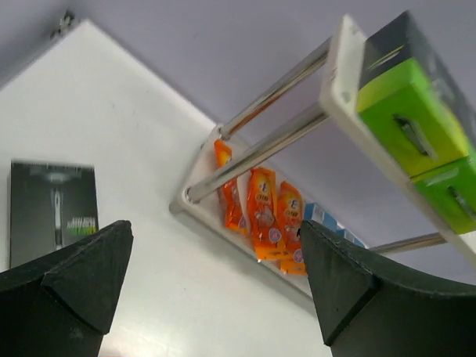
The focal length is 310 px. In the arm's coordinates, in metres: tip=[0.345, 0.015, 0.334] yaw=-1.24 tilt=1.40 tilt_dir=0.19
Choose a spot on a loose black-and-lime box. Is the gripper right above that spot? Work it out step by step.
Loose black-and-lime box: pixel (54, 212)
Where the gripper would land: (65, 298)
Gap right in the picture ≈ -0.042 m
Gap up in the picture ≈ 0.087 m
Picture right, in the arm's axes = (cos(yaw), sin(yaw)) = (cos(-1.24), sin(-1.24)) = (0.325, -0.946)
Picture up, in the arm's axes = (-sin(yaw), cos(yaw)) = (0.946, 0.325)
Move = gap right * picture right + gap up * picture up = -0.042 * (0.325, -0.946) + 0.087 * (0.946, 0.325) = (0.069, 0.068) m
Target = tip + move = (0.345, 0.015) + (0.069, 0.068) = (0.414, 0.083) m
Length of the move = sqrt(0.069^2 + 0.068^2) = 0.097 m
Lined up (within 0.02 m)? 0.097 >= 0.02, so no
